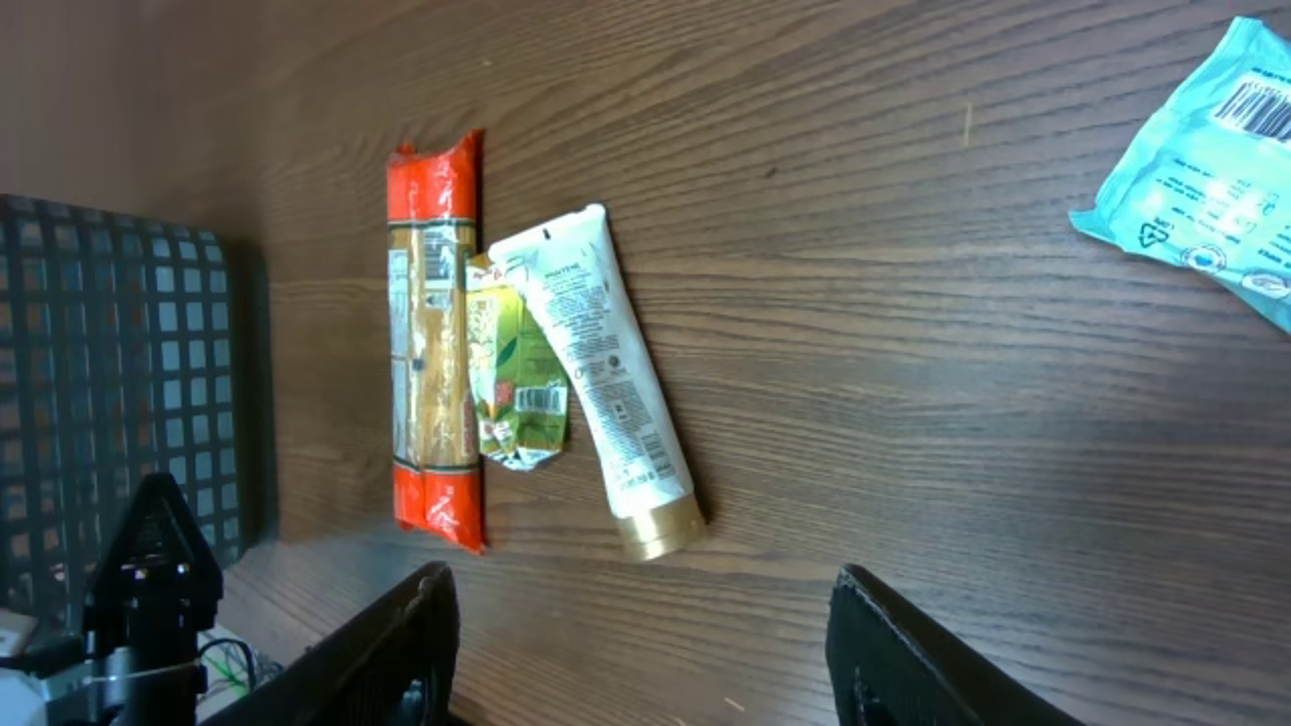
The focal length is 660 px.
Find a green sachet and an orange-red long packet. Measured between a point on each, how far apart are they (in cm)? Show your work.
Green sachet: at (513, 374), depth ≈ 41.7 cm
Orange-red long packet: at (432, 331), depth ≈ 47.7 cm
Gap across the image ≈ 7.6 cm
Depth gap = 47.7 - 41.7 = 6.0 cm
Total distance = sqrt(gap across the image^2 + depth gap^2) = sqrt(7.6^2 + 6.0^2) = 9.7 cm
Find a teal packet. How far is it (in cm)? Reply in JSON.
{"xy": [1207, 166], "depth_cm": 22.5}
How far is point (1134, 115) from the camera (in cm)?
25.6
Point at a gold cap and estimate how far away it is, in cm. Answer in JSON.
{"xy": [662, 531], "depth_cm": 35.0}
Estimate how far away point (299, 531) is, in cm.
67.8
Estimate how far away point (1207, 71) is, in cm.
23.1
